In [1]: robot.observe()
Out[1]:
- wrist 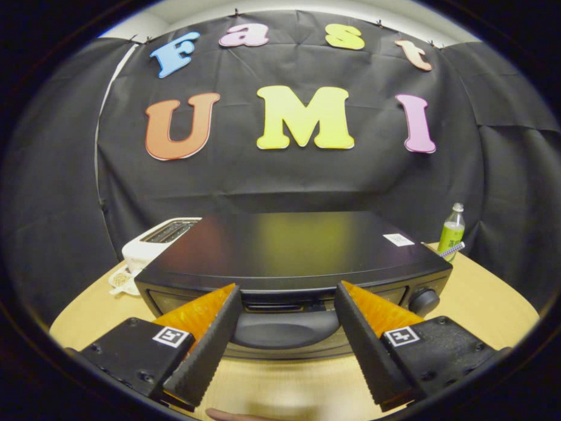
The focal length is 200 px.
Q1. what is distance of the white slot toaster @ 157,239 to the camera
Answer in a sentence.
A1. The camera is separated from the white slot toaster @ 157,239 by 11.4 inches.

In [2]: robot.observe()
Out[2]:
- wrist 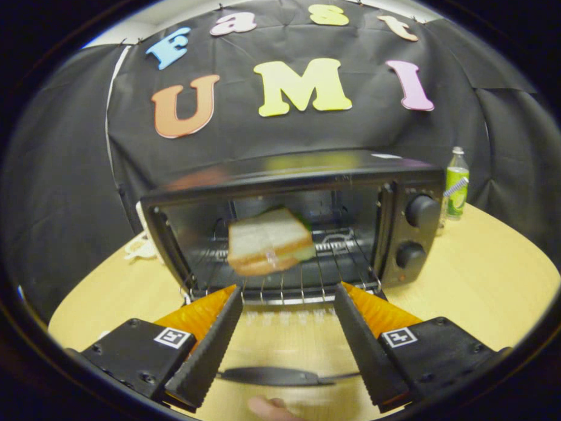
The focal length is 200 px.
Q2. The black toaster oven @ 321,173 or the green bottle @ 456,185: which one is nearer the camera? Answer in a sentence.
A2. Between the black toaster oven @ 321,173 and the green bottle @ 456,185, the one more in the foreground is the black toaster oven.

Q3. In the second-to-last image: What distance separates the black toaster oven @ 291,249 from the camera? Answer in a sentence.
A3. The camera sees the black toaster oven @ 291,249 at a depth of 7.8 inches.

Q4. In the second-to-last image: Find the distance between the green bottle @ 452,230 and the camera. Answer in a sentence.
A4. The z-distance from the camera to the green bottle @ 452,230 is 12.0 inches.

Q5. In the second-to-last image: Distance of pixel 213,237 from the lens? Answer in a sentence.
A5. The distance from the camera to pixel 213,237 is 9.1 inches.

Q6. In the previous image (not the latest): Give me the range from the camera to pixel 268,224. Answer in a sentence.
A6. The z-distance from the camera to pixel 268,224 is 10.8 inches.

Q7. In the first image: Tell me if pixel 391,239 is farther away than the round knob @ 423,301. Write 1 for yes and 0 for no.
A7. 1

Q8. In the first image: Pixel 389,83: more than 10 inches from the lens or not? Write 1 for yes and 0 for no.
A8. 1

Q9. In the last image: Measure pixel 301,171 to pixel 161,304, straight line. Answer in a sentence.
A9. The Euclidean distance from pixel 301,171 to pixel 161,304 measures 12.3 inches.

